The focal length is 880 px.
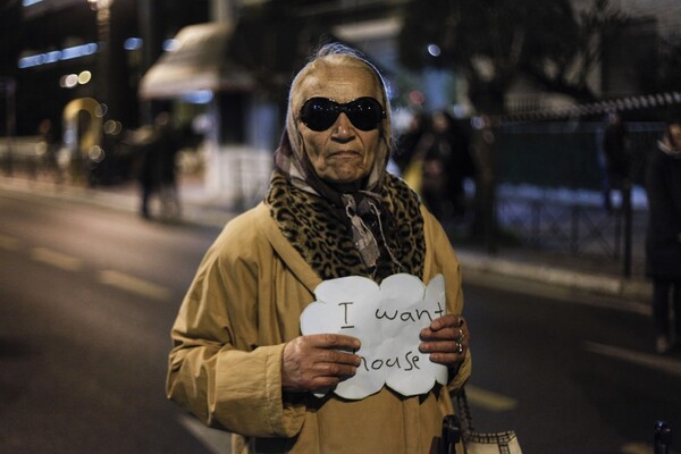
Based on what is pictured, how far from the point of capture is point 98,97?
28500 millimetres

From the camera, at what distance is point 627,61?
1411 centimetres

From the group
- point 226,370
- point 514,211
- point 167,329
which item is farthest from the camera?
point 514,211

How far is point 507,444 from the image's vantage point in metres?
2.11

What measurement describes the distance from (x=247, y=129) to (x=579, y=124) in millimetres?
9511

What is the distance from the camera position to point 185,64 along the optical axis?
2311 centimetres

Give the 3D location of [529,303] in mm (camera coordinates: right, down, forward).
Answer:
(2004, 813, 9383)

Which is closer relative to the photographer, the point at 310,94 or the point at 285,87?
the point at 310,94

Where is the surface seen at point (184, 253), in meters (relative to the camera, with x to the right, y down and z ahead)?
(-2.28, 0.39, 12.94)

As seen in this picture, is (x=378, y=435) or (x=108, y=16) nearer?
(x=378, y=435)

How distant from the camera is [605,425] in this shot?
5.39 meters

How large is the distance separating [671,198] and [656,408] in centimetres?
184

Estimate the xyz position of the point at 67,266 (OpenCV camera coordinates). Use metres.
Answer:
(-3.62, 0.52, 11.74)

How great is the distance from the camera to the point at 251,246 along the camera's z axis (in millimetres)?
2012

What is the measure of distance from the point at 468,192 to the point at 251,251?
1801 centimetres

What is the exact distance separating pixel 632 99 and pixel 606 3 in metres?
2.66

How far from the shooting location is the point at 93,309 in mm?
8922

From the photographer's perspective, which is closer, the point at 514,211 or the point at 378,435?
the point at 378,435

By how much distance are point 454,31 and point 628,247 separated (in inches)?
210

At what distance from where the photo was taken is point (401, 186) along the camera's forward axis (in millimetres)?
2262

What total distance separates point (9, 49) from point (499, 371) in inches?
264

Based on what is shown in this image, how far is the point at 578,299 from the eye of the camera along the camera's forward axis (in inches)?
380

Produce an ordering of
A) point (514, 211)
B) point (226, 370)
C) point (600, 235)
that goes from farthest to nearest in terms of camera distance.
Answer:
point (514, 211) → point (600, 235) → point (226, 370)
